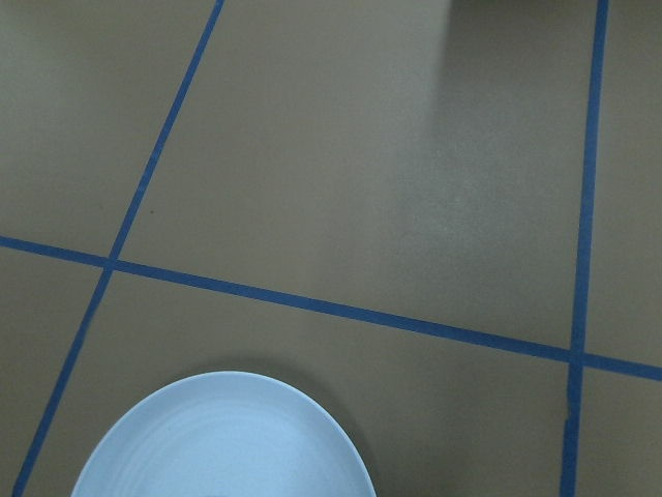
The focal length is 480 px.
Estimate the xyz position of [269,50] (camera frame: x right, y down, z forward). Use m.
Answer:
(-0.066, -0.208, 0.505)

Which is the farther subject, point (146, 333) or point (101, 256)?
point (101, 256)

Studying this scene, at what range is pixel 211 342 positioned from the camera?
0.401 metres

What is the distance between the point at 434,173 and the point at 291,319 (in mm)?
181

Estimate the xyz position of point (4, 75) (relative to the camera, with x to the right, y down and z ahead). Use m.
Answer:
(-0.377, -0.197, 0.547)

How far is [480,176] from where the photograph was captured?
0.421m

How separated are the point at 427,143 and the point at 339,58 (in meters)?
0.135

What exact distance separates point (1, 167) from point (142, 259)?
0.206m

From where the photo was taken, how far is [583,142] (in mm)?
420

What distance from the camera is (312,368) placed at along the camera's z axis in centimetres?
38.3

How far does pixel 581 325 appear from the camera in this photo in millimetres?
367

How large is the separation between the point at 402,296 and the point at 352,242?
0.211ft

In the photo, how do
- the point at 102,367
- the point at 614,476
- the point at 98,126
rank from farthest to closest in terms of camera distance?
the point at 98,126 > the point at 102,367 > the point at 614,476

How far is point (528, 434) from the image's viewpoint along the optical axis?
346 millimetres

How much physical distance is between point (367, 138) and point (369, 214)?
79 mm

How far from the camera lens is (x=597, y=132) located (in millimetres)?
422

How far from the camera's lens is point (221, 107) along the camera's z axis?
48.6 centimetres

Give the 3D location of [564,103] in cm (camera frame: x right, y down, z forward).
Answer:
(21.2, -13.1, 43.6)

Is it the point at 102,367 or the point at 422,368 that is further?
the point at 102,367

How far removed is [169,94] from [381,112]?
0.735 ft

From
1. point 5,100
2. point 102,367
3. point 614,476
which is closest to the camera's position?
point 614,476

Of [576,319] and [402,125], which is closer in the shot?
[576,319]

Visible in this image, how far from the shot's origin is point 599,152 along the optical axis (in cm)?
41.5
